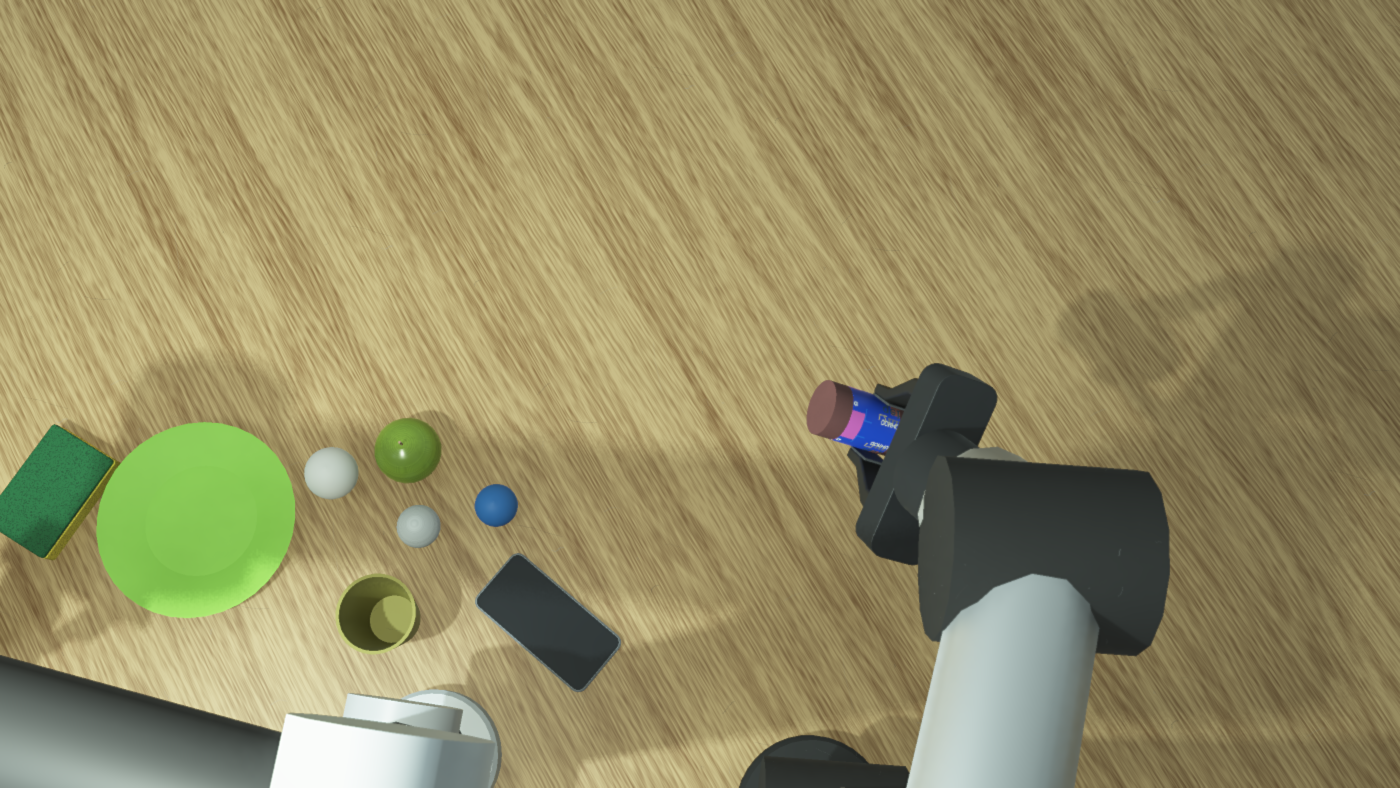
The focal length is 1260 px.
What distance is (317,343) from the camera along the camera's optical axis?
4.321ft

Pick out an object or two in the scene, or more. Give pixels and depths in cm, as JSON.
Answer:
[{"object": "cup", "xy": [377, 614], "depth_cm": 124.7}, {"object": "ball", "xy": [418, 526], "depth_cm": 123.0}]

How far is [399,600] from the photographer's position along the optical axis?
1.250 metres

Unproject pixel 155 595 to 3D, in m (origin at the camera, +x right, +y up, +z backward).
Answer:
(-0.536, -0.198, -1.238)

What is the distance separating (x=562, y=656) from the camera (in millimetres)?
1236

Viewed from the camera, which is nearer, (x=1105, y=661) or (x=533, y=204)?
(x=1105, y=661)

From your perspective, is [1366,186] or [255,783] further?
[1366,186]

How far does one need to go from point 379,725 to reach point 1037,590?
1.149ft

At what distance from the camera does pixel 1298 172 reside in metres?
1.382

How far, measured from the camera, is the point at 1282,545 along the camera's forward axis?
1.282m

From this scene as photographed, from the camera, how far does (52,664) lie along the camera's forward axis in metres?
1.234

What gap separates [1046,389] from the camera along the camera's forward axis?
1.317 metres

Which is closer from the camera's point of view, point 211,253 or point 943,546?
point 943,546

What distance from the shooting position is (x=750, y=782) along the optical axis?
118.4 centimetres

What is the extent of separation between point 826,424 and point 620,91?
61.7 centimetres

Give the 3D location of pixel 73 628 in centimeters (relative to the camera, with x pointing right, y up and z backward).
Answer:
(-62.0, -23.2, -124.3)

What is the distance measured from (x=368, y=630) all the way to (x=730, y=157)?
24.58 inches

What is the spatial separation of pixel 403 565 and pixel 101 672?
0.308 metres
